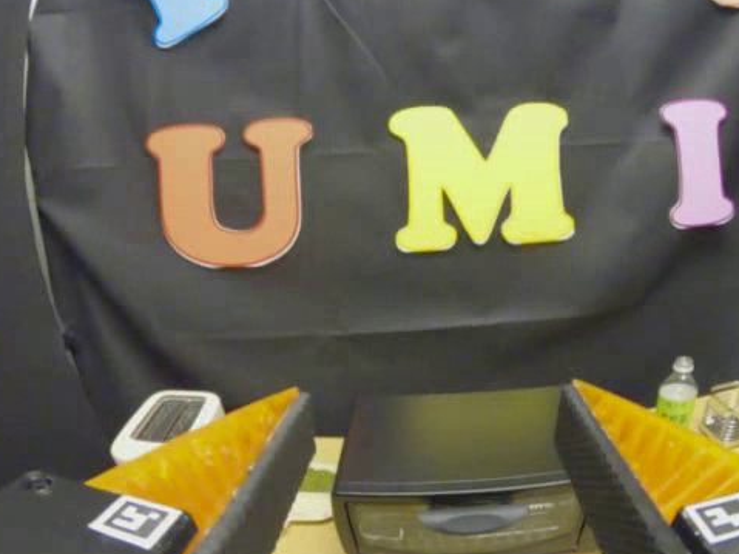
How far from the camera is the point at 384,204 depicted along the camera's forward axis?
892 millimetres

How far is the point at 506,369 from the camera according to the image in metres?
0.95

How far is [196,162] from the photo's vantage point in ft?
2.83

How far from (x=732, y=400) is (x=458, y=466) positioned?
1.727 ft

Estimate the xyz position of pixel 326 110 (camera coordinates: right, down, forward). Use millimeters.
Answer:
(-84, -339, 846)

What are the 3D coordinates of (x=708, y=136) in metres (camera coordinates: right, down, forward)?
(0.692, -0.308, 0.803)

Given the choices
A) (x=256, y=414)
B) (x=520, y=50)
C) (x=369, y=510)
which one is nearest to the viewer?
(x=256, y=414)

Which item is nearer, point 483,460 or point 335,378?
point 483,460

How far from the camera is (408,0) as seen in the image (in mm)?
784

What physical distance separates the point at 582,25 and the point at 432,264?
2.043 feet

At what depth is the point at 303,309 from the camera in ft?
3.05

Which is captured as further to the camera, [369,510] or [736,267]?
[736,267]

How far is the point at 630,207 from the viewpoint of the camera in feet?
2.83

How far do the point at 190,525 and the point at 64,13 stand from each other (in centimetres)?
114.9

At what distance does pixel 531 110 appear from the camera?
84.1 centimetres

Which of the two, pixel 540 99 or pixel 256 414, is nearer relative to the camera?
pixel 256 414

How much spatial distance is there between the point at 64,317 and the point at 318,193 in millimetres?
633

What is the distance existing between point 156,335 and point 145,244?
20.5cm

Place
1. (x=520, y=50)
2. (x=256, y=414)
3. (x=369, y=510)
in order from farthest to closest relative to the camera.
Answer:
(x=520, y=50) → (x=369, y=510) → (x=256, y=414)

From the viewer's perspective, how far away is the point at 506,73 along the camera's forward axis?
0.82 m

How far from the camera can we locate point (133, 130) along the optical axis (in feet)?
2.78

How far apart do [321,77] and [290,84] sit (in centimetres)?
5.8

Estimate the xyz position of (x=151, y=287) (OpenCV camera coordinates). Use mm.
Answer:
(-425, 38, 906)
